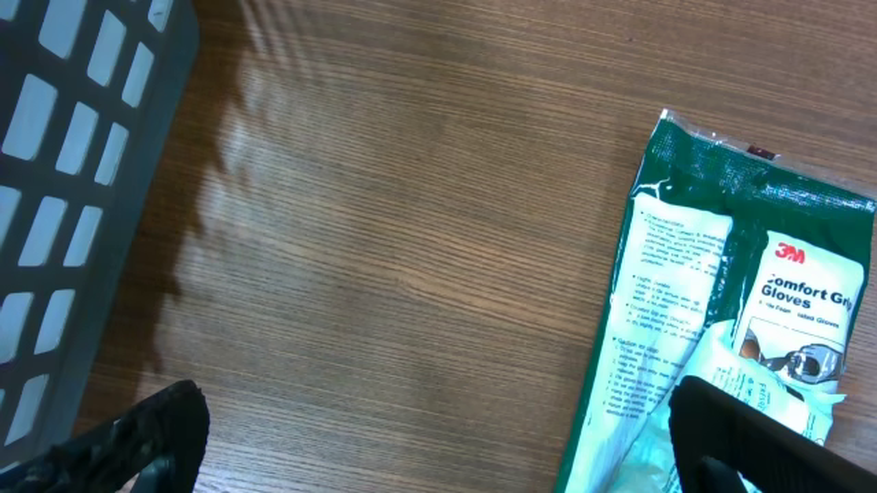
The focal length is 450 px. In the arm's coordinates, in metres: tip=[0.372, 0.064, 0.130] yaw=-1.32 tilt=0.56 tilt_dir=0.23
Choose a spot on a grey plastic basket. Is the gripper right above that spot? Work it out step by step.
Grey plastic basket: pixel (96, 54)
Where the gripper would land: (434, 338)
Error right in the image ≈ -0.128 m
Error up in the image ≈ 0.112 m
Image right, in the arm's axes = (cos(yaw), sin(yaw)) = (cos(-1.32), sin(-1.32)) = (0.248, -0.969)
Image up, in the arm's axes = (-sin(yaw), cos(yaw)) = (0.969, 0.248)
Move = error right * image right + error up * image up = -0.128 * (0.248, -0.969) + 0.112 * (0.969, 0.248) = (0.077, 0.152) m
New position = tip + move = (0.372, 0.064) + (0.077, 0.152) = (0.449, 0.216) m
Length of the move = sqrt(0.077^2 + 0.152^2) = 0.170 m
Lined up (within 0.02 m)? 0.170 >= 0.02, so no
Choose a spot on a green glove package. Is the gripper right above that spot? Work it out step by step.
Green glove package: pixel (744, 254)
Where the gripper would land: (434, 338)
Error right in the image ≈ 0.162 m
Error up in the image ≈ 0.045 m
Image right, in the arm's axes = (cos(yaw), sin(yaw)) = (cos(-1.32), sin(-1.32)) = (0.248, -0.969)
Image up, in the arm's axes = (-sin(yaw), cos(yaw)) = (0.969, 0.248)
Move = error right * image right + error up * image up = 0.162 * (0.248, -0.969) + 0.045 * (0.969, 0.248) = (0.084, -0.146) m
New position = tip + move = (0.372, 0.064) + (0.084, -0.146) = (0.456, -0.082) m
Length of the move = sqrt(0.084^2 + (-0.146)^2) = 0.168 m
Lined up (within 0.02 m)? 0.168 >= 0.02, so no
